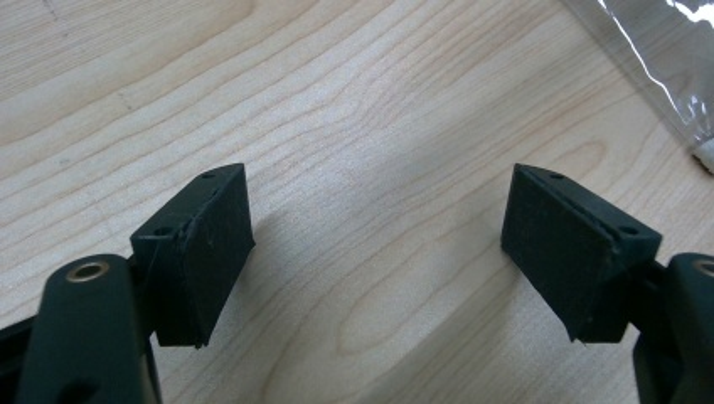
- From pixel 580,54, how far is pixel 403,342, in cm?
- 12.2 cm
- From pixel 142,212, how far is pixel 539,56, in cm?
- 14.4 cm
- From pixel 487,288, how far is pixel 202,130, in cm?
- 9.8 cm
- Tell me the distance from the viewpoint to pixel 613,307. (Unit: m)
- 0.064 m
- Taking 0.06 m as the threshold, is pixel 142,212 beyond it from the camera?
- Yes
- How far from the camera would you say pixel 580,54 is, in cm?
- 13.5 cm
